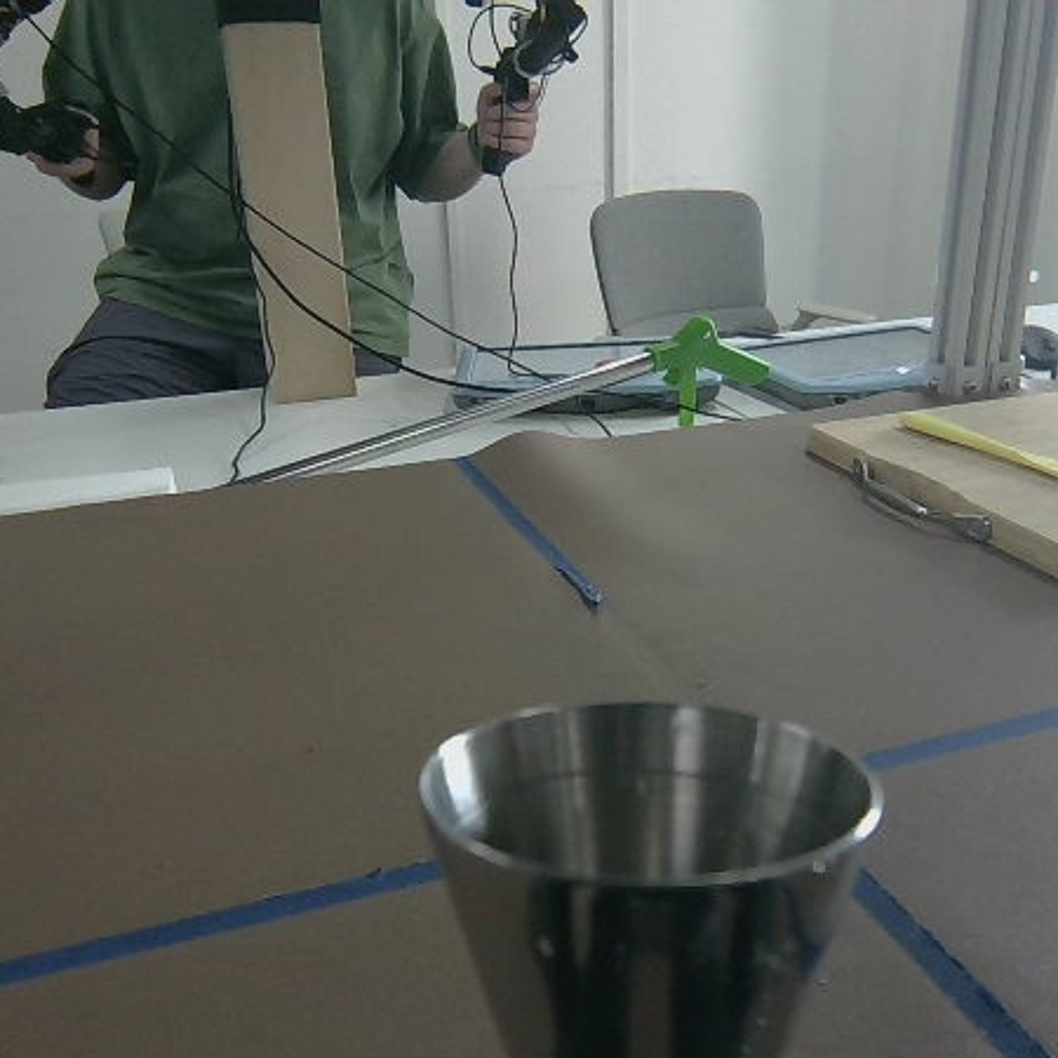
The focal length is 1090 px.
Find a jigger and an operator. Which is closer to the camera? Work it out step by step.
Jigger: at (650, 889), depth ≈ 15.5 cm
Operator: at (175, 177), depth ≈ 144.5 cm
Depths: 15.5 < 144.5
Closer: jigger
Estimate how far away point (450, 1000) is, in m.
0.287
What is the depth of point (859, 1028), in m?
0.275
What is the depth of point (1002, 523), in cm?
54.8
